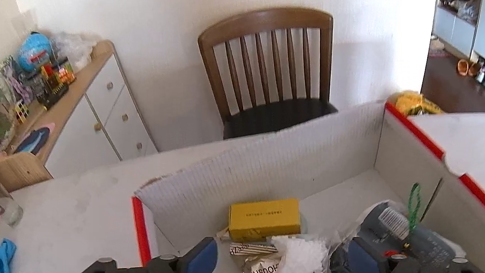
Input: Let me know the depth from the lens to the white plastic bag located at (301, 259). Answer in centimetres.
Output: 23 cm
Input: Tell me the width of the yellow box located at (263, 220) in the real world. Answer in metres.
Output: 0.04 m
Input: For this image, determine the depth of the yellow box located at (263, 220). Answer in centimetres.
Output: 27 cm
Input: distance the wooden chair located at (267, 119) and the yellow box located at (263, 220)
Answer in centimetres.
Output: 76 cm
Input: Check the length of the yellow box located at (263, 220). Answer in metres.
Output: 0.07 m
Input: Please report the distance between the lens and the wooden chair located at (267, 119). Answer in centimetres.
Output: 99 cm
